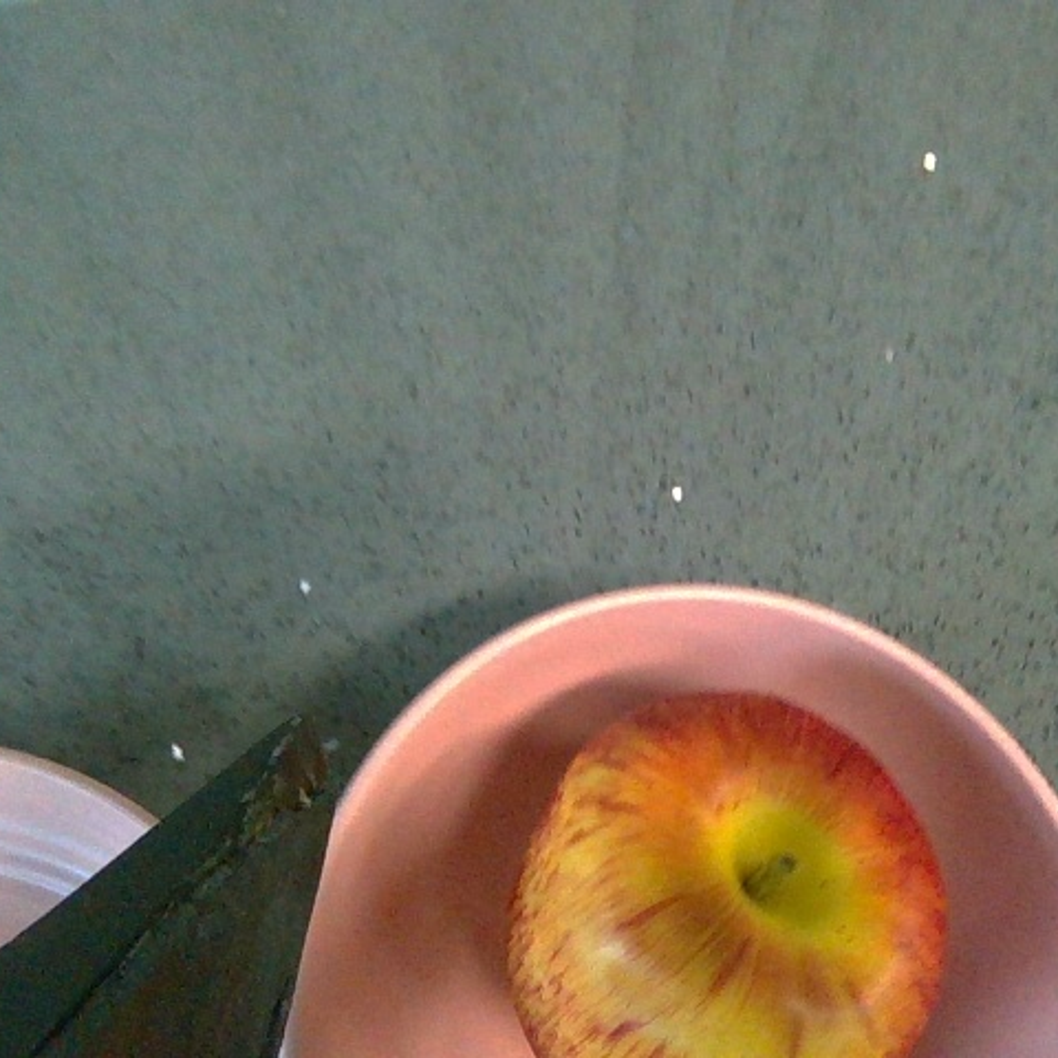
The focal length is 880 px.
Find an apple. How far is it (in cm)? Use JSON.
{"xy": [730, 891], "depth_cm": 13.5}
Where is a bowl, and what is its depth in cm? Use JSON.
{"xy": [1, 827], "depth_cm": 17.6}
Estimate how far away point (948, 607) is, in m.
0.235
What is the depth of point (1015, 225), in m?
0.315
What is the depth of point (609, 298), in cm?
28.9
